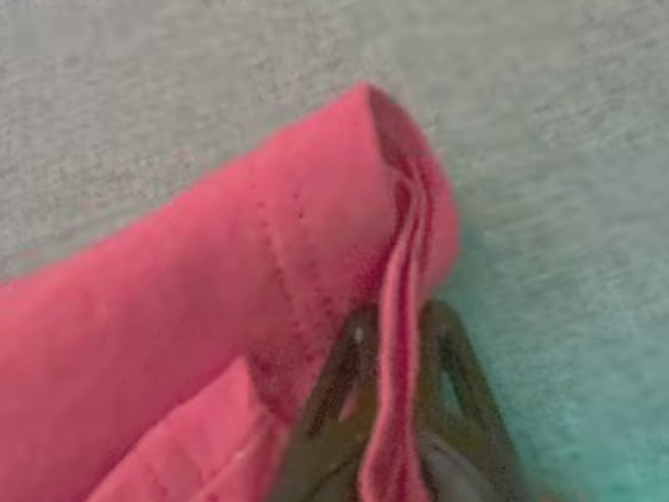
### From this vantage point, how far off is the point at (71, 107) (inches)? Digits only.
5.8

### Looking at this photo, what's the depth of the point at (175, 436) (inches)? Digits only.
4.1

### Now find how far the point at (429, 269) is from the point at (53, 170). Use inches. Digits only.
3.1

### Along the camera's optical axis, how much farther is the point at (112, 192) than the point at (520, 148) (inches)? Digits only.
0.8

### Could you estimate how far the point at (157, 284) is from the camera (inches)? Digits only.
4.2

